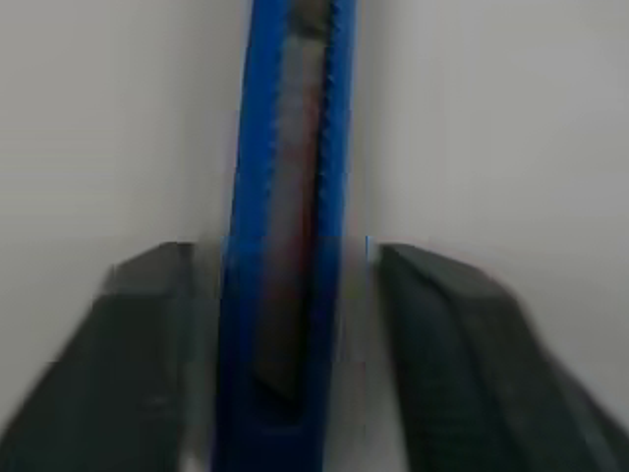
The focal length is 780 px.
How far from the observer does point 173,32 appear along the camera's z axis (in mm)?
105

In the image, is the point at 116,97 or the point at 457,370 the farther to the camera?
the point at 116,97

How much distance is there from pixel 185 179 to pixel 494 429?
0.053 metres

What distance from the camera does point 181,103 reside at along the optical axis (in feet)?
0.340

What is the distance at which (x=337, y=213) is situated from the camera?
0.106 m

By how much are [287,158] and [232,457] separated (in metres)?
0.039

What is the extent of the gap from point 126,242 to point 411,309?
1.52 inches

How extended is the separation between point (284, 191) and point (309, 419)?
1.17 inches

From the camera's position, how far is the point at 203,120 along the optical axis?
0.103 metres

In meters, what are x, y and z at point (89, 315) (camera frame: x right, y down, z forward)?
(-0.023, 0.008, 0.078)

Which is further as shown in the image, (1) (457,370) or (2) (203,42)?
(2) (203,42)

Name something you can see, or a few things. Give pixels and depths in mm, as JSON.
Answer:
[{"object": "blue cutter", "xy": [291, 107], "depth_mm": 104}]

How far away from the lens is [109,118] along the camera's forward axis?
0.104 meters

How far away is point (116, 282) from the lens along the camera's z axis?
0.085m

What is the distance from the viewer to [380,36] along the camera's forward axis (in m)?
0.108

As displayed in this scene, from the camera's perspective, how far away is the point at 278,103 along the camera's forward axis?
0.340 feet

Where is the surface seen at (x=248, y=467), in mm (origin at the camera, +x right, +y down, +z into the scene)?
(-8, 29, 98)
